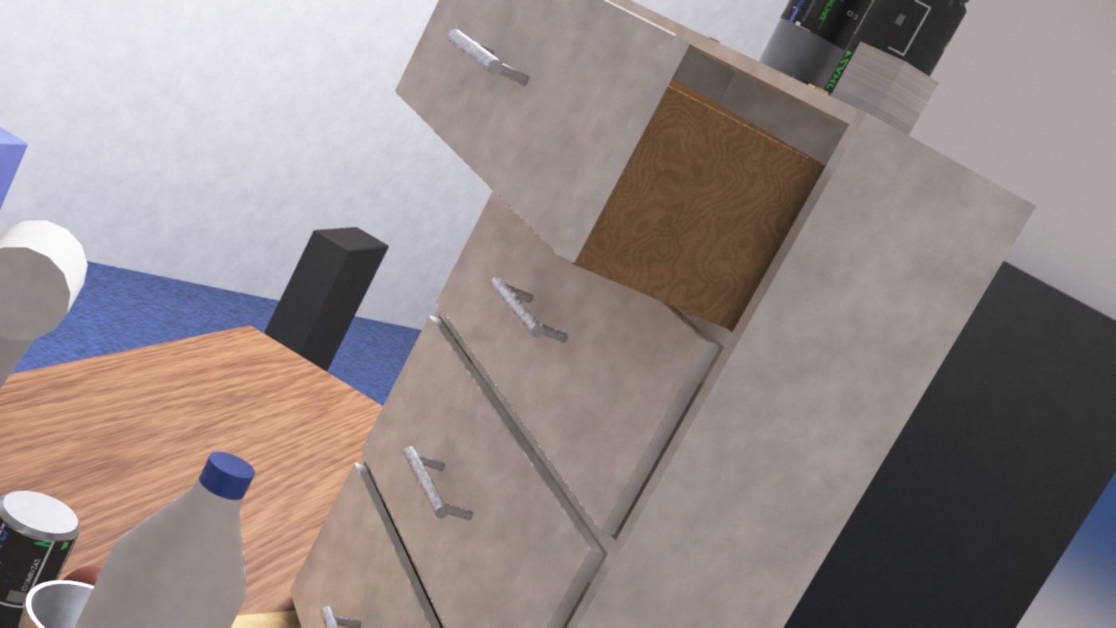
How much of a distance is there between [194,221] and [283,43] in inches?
25.98

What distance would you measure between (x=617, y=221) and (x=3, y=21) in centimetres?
342.0

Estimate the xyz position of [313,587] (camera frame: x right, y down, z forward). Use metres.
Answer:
(-0.236, 0.265, 1.331)

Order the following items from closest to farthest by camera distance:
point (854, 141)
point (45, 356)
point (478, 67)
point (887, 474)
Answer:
1. point (854, 141)
2. point (478, 67)
3. point (45, 356)
4. point (887, 474)

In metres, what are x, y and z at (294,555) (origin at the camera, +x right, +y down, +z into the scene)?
(-0.284, 0.260, 1.484)

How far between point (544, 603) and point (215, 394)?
923 mm

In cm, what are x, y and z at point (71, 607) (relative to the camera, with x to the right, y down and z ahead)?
(-36.6, 22.1, 103.4)

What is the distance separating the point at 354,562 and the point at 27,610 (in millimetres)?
354

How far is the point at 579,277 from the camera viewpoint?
3.583 ft

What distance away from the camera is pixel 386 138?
4900 mm

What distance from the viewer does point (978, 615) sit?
12.711 ft

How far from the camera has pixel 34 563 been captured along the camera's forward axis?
3.433 ft

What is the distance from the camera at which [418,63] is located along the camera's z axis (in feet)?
3.906

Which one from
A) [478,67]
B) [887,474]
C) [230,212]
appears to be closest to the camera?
[478,67]

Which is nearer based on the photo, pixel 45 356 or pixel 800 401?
pixel 800 401

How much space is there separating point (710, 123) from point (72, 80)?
3553 millimetres

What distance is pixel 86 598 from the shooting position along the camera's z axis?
103.6 centimetres

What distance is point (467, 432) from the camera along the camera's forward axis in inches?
45.93

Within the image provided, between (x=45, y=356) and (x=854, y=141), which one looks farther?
(x=45, y=356)

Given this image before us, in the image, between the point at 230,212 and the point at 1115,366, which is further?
the point at 230,212

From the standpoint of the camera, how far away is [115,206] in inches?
170.22

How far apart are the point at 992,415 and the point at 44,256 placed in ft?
11.160

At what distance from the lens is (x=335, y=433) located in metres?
1.866
